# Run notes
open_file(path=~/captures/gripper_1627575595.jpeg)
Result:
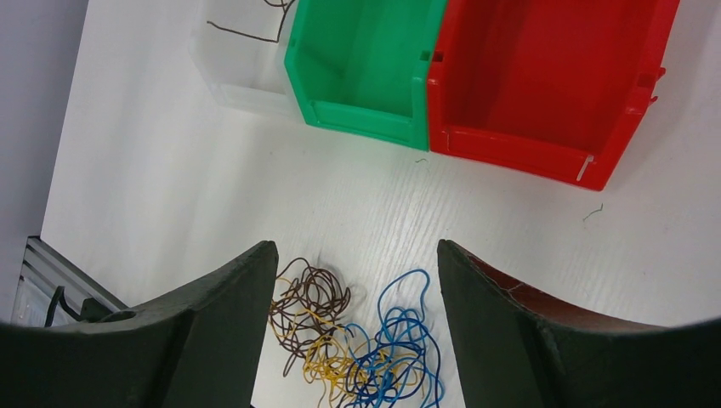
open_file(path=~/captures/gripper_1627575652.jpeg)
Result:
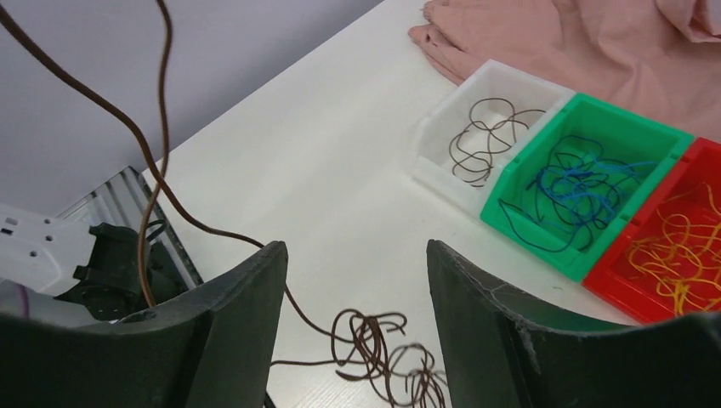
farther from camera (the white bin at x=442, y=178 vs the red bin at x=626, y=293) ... The white bin.
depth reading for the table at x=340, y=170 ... 547 millimeters.
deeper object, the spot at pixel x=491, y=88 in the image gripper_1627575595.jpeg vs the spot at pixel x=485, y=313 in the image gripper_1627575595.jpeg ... The spot at pixel x=491, y=88 in the image gripper_1627575595.jpeg.
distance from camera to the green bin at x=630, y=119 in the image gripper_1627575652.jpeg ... 389 millimeters.
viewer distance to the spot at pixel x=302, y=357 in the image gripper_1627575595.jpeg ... 364 millimeters.
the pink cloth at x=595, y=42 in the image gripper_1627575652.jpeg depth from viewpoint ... 514 millimeters.
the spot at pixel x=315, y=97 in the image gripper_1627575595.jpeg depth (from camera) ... 322 millimeters.
